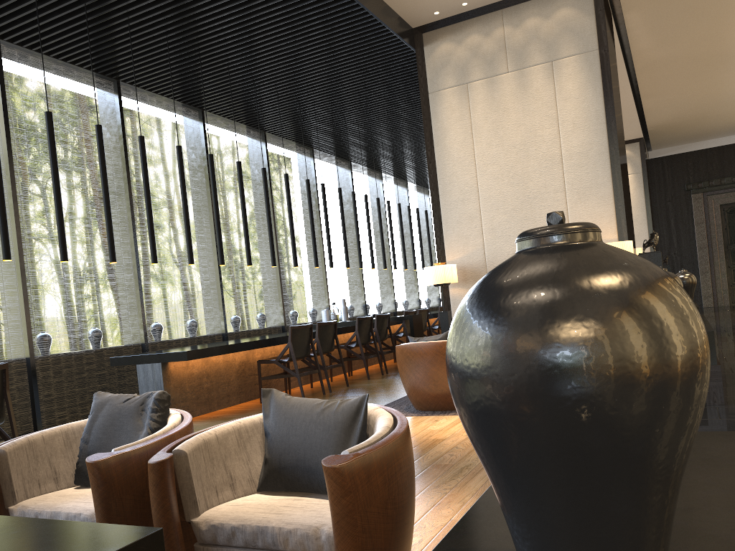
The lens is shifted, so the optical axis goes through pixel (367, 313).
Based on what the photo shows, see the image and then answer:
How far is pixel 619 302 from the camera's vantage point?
26.1 inches

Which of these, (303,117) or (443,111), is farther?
(303,117)

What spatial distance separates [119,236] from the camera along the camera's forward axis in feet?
25.2

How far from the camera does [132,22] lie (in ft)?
20.3

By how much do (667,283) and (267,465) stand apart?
1.62 meters

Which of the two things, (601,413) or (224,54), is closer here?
(601,413)

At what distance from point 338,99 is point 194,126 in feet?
6.82

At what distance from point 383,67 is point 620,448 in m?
8.07

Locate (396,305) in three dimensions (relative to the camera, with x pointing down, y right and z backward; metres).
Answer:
(-0.16, 0.66, -14.51)

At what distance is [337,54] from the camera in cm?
752

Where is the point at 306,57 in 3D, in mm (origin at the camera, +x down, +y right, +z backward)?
(-3007, -722, -7480)

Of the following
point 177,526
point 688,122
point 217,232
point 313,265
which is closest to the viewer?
point 177,526

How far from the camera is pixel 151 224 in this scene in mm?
6241

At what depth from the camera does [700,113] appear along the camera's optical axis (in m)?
13.9

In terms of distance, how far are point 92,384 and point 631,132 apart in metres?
12.3

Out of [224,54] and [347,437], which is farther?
[224,54]

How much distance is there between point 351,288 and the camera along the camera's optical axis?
13072mm

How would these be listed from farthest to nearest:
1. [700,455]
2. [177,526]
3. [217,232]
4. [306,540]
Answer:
1. [217,232]
2. [177,526]
3. [306,540]
4. [700,455]

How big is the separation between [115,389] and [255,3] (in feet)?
14.4

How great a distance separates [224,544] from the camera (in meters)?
1.86

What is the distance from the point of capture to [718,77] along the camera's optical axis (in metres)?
11.4

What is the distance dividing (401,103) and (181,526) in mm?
8682

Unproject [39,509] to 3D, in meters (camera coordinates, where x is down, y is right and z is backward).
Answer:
(0.68, -1.15, -2.22)
